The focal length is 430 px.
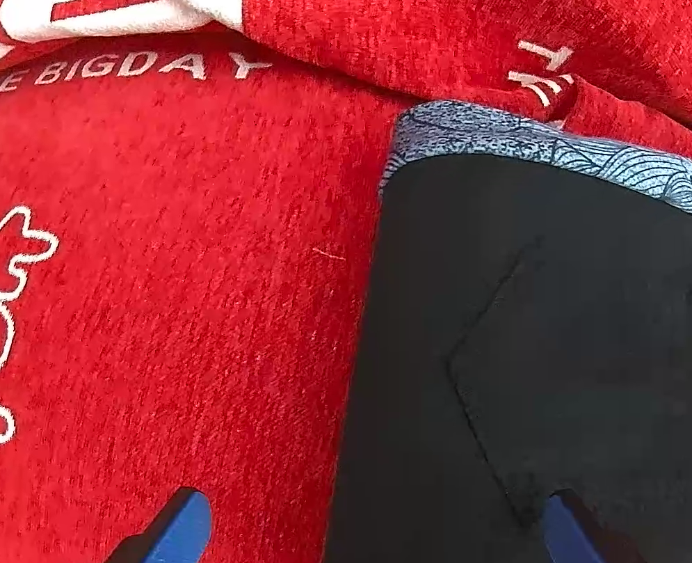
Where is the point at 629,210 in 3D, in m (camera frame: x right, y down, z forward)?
(0.105, -0.032, 0.137)

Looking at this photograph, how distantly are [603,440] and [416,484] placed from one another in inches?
2.43

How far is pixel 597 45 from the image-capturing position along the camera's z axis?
195 mm

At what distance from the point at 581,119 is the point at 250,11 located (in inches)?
7.31

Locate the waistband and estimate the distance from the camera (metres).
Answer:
[616,161], 0.141 metres

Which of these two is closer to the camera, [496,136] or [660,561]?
[660,561]

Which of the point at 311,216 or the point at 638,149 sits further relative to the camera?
the point at 311,216

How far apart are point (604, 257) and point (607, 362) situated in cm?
3.7

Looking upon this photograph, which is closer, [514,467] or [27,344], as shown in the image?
[514,467]

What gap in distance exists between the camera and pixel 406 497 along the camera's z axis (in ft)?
0.365

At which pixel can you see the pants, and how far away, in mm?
(616, 369), 119 mm

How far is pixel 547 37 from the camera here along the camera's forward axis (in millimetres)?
209

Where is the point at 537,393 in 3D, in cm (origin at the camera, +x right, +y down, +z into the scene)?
(5.8, 3.2, 11.7)

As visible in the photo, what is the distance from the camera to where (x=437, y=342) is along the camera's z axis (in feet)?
0.411

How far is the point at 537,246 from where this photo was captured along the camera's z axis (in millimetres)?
132

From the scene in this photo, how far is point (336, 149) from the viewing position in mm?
209

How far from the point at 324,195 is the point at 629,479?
0.561 ft

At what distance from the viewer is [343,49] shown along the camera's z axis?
0.658 feet

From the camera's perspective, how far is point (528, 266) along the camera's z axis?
0.130 meters
